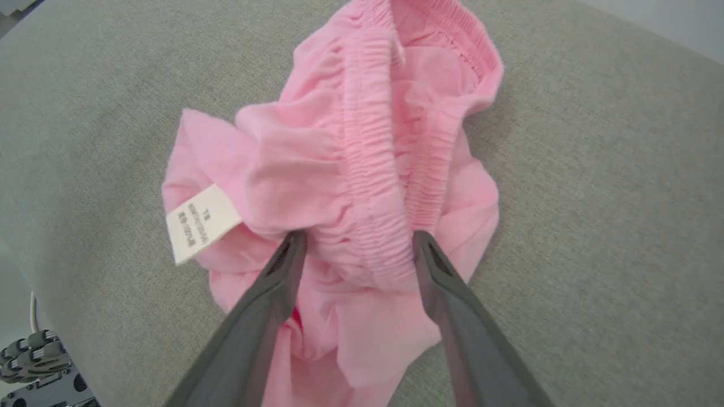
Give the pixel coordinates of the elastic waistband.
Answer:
(367, 169)

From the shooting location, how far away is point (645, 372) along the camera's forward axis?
12.3 centimetres

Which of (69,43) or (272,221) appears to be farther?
(69,43)

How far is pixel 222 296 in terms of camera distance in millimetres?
127

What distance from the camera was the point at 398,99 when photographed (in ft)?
0.457

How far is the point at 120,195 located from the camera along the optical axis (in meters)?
0.183

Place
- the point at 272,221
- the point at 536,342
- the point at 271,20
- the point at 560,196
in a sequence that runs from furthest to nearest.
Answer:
the point at 271,20 → the point at 560,196 → the point at 536,342 → the point at 272,221

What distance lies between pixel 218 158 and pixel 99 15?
293 millimetres

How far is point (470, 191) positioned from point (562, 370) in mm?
95

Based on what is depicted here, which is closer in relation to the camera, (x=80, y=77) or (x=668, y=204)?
(x=668, y=204)

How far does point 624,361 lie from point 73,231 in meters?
0.331

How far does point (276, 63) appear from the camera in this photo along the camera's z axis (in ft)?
0.666

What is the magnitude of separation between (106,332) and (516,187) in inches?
10.15

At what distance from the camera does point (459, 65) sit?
0.161 metres

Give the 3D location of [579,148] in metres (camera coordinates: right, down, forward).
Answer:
(0.134, -0.034, 0.167)

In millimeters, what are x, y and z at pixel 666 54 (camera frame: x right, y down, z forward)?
(238, -117, 200)

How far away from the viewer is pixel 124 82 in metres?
0.214

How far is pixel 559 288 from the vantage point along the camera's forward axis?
13.8 centimetres
